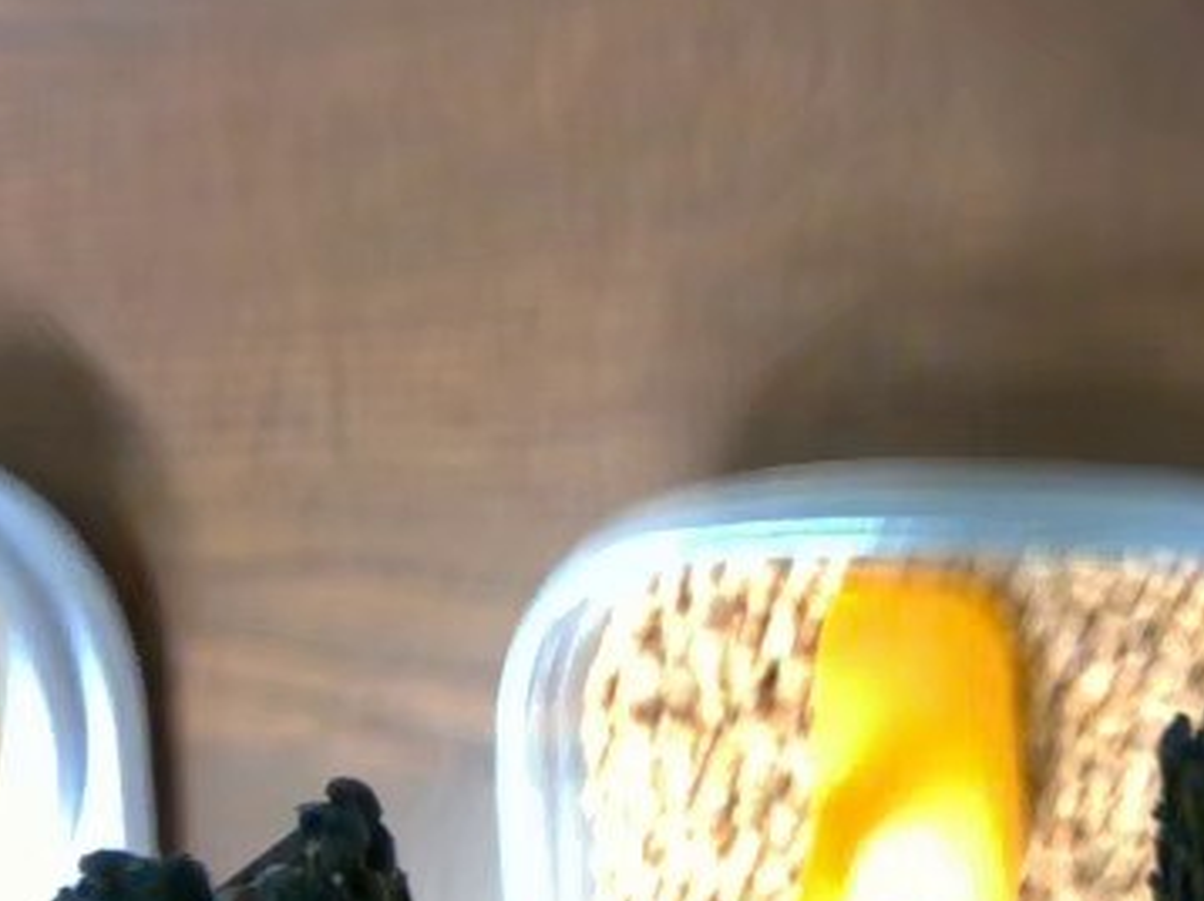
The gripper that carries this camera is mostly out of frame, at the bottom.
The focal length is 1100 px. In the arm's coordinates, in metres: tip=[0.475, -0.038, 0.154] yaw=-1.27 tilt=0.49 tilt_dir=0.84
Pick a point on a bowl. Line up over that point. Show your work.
Bowl: pixel (859, 509)
Where the gripper would land: (878, 681)
Error right in the image ≈ -0.004 m
Error up in the image ≈ 0.027 m
Image right, in the arm's axes = (cos(yaw), sin(yaw)) = (cos(-1.27), sin(-1.27)) = (0.296, -0.955)
Image up, in the arm's axes = (-sin(yaw), cos(yaw)) = (0.955, 0.296)
Move = error right × image right + error up × image up = -0.004 × (0.296, -0.955) + 0.027 × (0.955, 0.296) = (0.025, 0.012) m
Goal = tip + move = (0.475, -0.038) + (0.025, 0.012) = (0.500, -0.026) m
Distance to move = √(0.025² + 0.012²) = 0.028 m
Lined up before the move (within 0.02 m)? 0.028 ≥ 0.02, so no
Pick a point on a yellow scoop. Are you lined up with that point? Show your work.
Yellow scoop: pixel (919, 801)
Where the gripper would land: (878, 681)
Error right in the image ≈ 0.008 m
Error up in the image ≈ -0.017 m
Image right, in the arm's axes = (cos(yaw), sin(yaw)) = (cos(-1.27), sin(-1.27)) = (0.296, -0.955)
Image up, in the arm's axes = (-sin(yaw), cos(yaw)) = (0.955, 0.296)
Move = error right × image right + error up × image up = 0.008 × (0.296, -0.955) + (-0.017) × (0.955, 0.296) = (-0.014, -0.013) m
Goal = tip + move = (0.475, -0.038) + (-0.014, -0.013) = (0.461, -0.051) m
Distance to move = √((-0.014)² + (-0.013)²) = 0.019 m
Lined up (within 0.02 m)? 0.019 < 0.02, so yes
